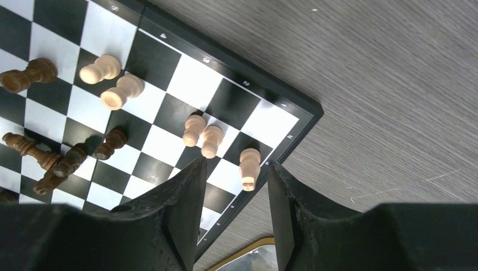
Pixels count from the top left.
What is the lateral distance, with direction, from the gripper tips to the dark pawn @ (x=115, y=138)?
[A] right by 3.9 inches
[B] left by 3.9 inches
B
need to line the fingers up with the board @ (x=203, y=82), which way, left or right?
[A] left
[B] right
A
Robot, how far forward along the gripper's pointing direction is the board from your fingertips?
[A] 1.1 inches
[B] 5.0 inches
[C] 2.3 inches
[D] 10.6 inches
C
From the tips of the fingers, how far forward along the approach axis is the dark pawn @ (x=115, y=138)?
[A] 0.9 inches
[B] 1.6 inches
B
